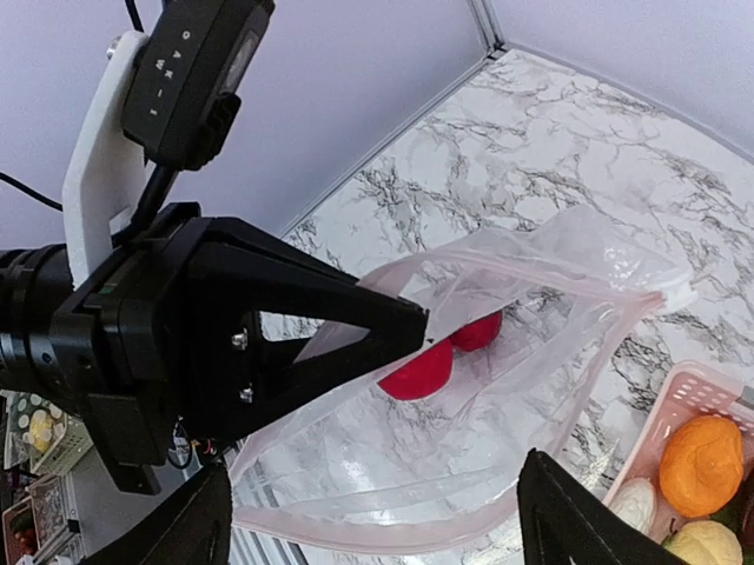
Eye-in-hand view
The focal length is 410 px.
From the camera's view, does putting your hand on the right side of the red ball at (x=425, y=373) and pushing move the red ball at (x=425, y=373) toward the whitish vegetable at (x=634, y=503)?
No.

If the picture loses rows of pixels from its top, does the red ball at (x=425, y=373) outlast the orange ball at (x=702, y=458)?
No.

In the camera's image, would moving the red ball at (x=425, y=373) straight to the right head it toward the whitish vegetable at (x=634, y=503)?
Yes.

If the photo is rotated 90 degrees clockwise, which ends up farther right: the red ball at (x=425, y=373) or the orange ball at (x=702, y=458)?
The red ball.

